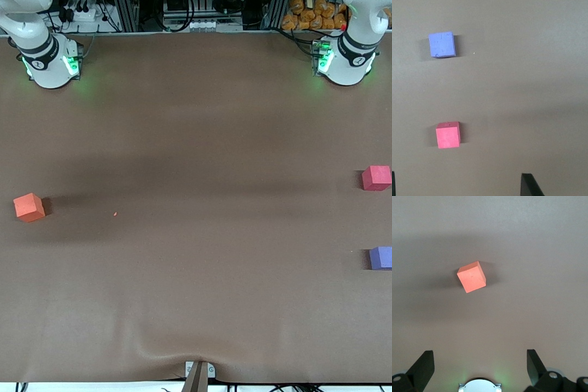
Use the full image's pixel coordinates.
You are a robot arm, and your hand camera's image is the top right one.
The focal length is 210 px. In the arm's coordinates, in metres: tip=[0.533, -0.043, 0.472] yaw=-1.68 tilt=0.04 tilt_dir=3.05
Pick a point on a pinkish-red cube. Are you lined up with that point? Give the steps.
Pinkish-red cube: at (448, 134)
Where the gripper would land: (468, 105)
Gap right in the image ≈ -0.056 m
Gap up in the image ≈ -0.073 m
Image right, in the arm's axes = (cos(yaw), sin(yaw)) = (cos(-1.68), sin(-1.68)) = (-0.109, -0.994)
Image up, in the arm's axes = (-sin(yaw), cos(yaw)) = (0.994, -0.109)
Move = gap right × image right + gap up × image up = -0.056 × (-0.109, -0.994) + (-0.073) × (0.994, -0.109) = (-0.066, 0.064) m
New position = tip + move = (0.533, -0.043) + (-0.066, 0.064) = (0.467, 0.021) m
Distance to move = √((-0.066)² + 0.064²) = 0.092 m
Lined up (within 0.02 m)? 0.092 ≥ 0.02, so no
